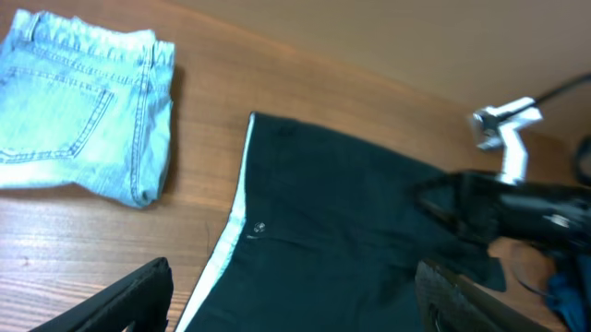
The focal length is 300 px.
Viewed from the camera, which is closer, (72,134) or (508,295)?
(72,134)

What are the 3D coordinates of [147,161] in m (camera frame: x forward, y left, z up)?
(0.395, 0.197, 0.006)

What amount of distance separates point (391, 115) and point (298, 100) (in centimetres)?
22.0

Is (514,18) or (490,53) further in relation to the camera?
(490,53)

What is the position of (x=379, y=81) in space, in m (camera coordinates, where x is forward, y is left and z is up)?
(0.693, -0.192, 0.197)

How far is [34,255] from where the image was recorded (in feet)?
1.157

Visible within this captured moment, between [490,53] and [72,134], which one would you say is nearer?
[72,134]

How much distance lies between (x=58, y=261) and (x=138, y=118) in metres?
0.200

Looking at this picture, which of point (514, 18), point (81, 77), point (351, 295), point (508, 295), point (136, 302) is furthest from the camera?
point (508, 295)

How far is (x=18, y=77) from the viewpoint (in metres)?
0.382

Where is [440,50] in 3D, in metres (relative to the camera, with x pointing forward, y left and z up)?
(0.624, -0.302, 0.244)

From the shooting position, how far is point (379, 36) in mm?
603

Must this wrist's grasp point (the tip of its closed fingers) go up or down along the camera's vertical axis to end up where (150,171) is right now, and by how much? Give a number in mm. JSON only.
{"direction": "up", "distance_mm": 27}

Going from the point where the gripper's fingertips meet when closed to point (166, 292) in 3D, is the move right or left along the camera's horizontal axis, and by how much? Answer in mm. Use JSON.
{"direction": "left", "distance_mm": 39}

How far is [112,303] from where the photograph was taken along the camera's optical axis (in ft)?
0.215

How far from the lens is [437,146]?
0.682 meters

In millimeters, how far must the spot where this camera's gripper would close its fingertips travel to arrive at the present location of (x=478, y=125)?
271

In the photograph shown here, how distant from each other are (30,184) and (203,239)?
8.37 inches

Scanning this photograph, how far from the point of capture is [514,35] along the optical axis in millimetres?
573

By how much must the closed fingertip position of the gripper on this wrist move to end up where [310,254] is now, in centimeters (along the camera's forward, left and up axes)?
(37.9, -2.4, -10.6)

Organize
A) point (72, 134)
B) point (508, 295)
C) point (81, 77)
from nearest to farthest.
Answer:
1. point (72, 134)
2. point (81, 77)
3. point (508, 295)

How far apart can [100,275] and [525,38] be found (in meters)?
0.819

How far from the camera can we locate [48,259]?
0.356 meters

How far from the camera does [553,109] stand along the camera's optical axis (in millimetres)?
762

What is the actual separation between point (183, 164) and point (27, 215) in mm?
194

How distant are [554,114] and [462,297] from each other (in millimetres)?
972

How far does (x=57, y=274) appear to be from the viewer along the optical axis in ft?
1.161
